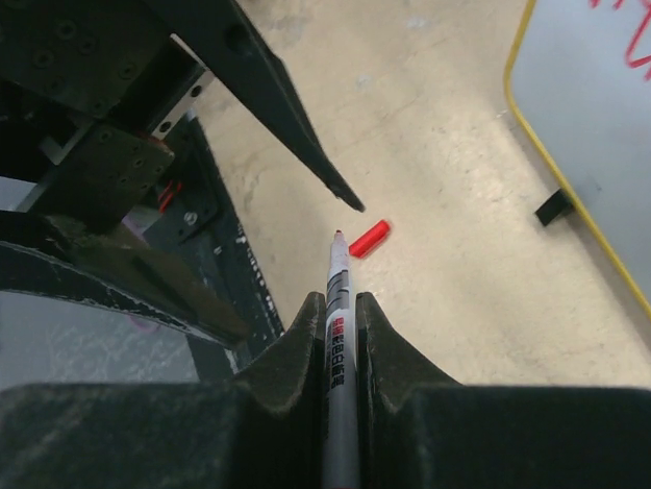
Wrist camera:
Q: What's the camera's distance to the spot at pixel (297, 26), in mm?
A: 475 millimeters.
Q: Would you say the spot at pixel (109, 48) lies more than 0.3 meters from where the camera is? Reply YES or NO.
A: NO.
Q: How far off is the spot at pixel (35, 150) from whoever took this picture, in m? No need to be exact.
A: 0.16 meters.
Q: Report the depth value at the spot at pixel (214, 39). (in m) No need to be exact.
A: 0.13 meters.
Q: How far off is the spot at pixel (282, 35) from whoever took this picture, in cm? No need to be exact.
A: 48 centimeters.
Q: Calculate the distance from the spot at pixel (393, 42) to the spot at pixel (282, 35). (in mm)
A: 133 millimeters.
